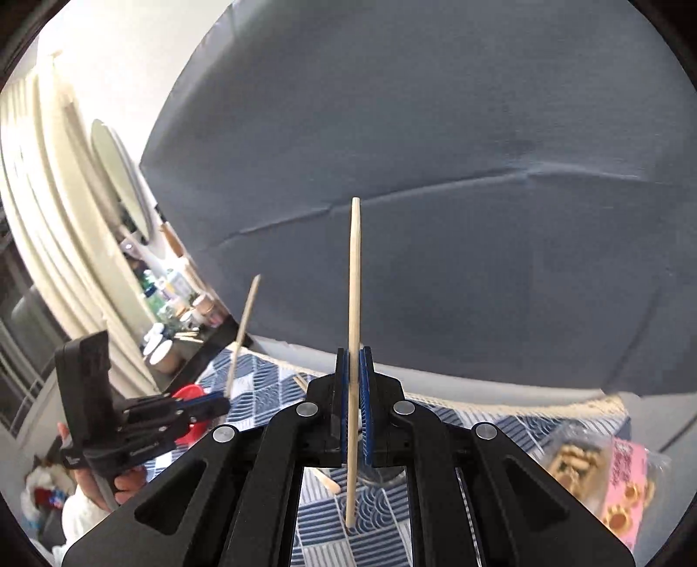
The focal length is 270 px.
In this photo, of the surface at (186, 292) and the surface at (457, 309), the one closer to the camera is the surface at (457, 309).
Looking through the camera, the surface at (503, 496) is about 4 centimeters away.
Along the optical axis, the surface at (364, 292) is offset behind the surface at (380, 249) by 7 centimeters.
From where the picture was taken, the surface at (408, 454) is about 7 centimeters away.
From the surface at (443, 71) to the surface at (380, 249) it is 20 centimeters.
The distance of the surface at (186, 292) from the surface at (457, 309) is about 87 centimeters.
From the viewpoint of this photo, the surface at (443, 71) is 14 centimeters away.
